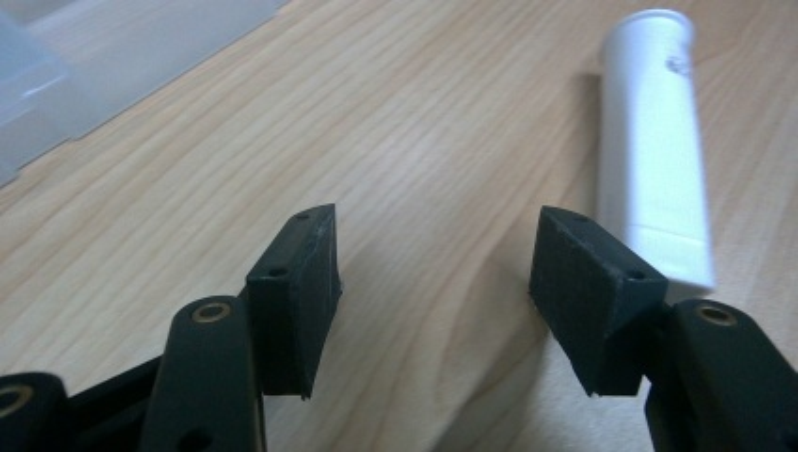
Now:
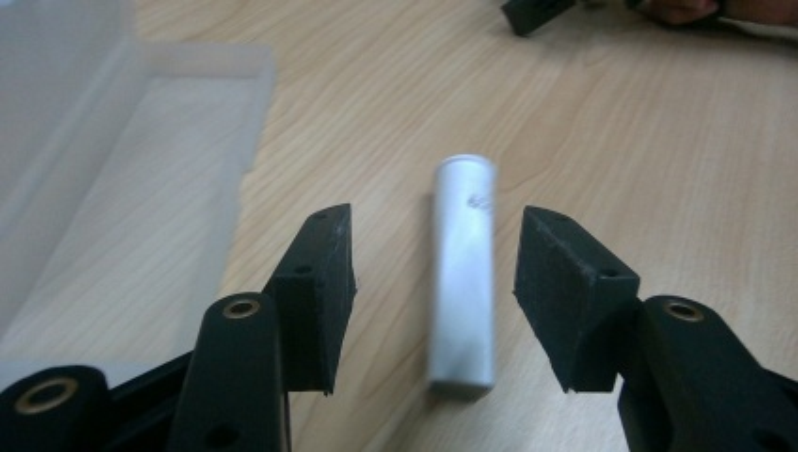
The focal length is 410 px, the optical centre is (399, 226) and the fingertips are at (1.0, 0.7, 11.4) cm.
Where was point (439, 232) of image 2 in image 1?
[622, 104]
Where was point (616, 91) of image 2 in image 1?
out of view
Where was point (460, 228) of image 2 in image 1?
[655, 98]
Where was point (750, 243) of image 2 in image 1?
out of view
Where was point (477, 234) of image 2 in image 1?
[678, 105]
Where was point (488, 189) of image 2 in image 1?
[687, 53]
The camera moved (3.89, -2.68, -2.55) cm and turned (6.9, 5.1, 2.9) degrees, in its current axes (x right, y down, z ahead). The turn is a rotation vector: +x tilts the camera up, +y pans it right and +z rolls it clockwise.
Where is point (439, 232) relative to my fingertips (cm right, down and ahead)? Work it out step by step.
In image 1: (622, 104)
Lens distortion: small
Corrected for the turn = (622, 104) rotated by (-6.9, -5.1, -2.9) degrees = (567, 151)
Disparity in x = 567 - 439 = 128 px
Pixels from centre = 567 - 399 = 168 px
Depth = (focal length × move right - pixels from centre × move ahead) / disparity = (410 × 3.89 - 168 × (-2.55)) / 128 = (1594.9 - (-428.4)) / 128 = 2023.3 / 128 = 15.8 cm
Right of the camera = (x - centre x) × depth / focal length = (439 - 399) × 15.8 / 410 = 1.5 cm
Down from the camera = (y - centre y) × depth / focal length = (232 - 226) × 15.8 / 410 = 0.2 cm
From the fingertips = (right, down, depth) - fingertips = (1.5, 0.2, 15.8) - (1.0, 0.7, 11.4) = (0.5, -0.5, 4.4) cm
If I closed now, would that point be between the fingertips? no
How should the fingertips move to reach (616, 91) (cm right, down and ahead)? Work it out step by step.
In image 1: out of view, so can't triangulate
Depth by eye ≈ 23.9 cm
Right of the camera ≈ 12.8 cm
Down from the camera ≈ -8.0 cm
From the fingertips = (right, down, depth) - fingertips = (12.8, -8.0, 23.9) - (1.0, 0.7, 11.4) = (11.8, -8.7, 12.5) cm
If I closed now, would that point be between the fingertips? no
